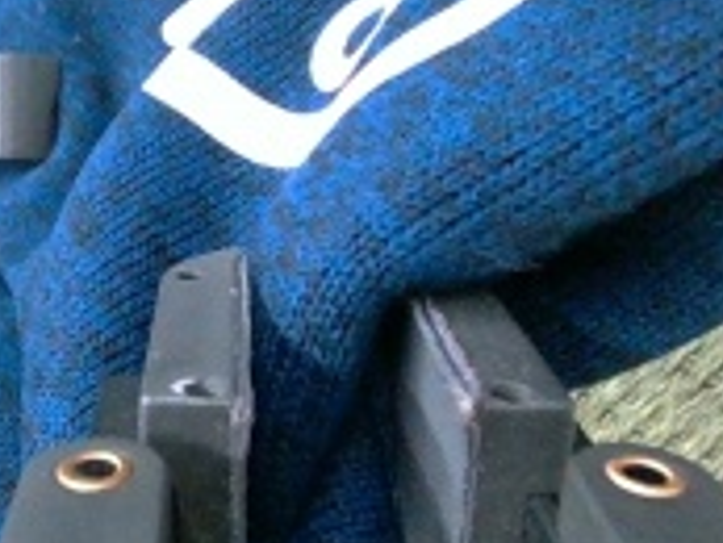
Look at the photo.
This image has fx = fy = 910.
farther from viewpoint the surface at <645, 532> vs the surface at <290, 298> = the surface at <290, 298>
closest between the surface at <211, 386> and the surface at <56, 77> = the surface at <211, 386>
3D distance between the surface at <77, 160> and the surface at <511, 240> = 0.14 meters
